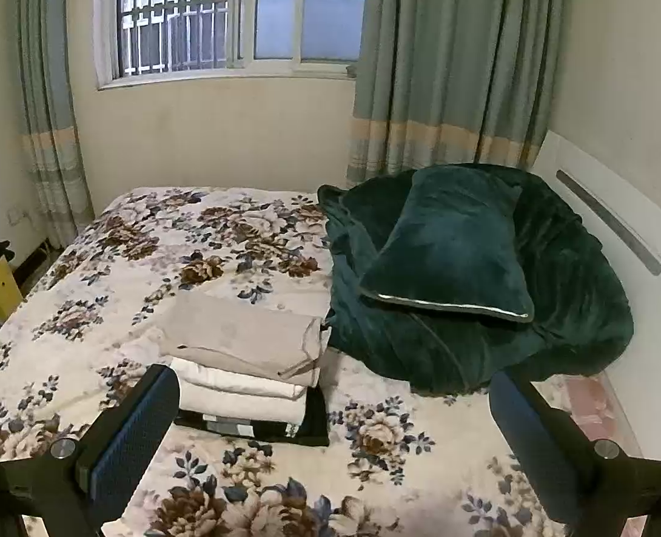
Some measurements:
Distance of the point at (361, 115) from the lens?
1.49 metres from the camera.
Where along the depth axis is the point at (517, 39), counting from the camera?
The point at (517, 39) sits about 1.21 metres away.
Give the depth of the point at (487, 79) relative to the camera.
I'd say 1.33 metres.
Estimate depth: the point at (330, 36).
About 1.49 metres.
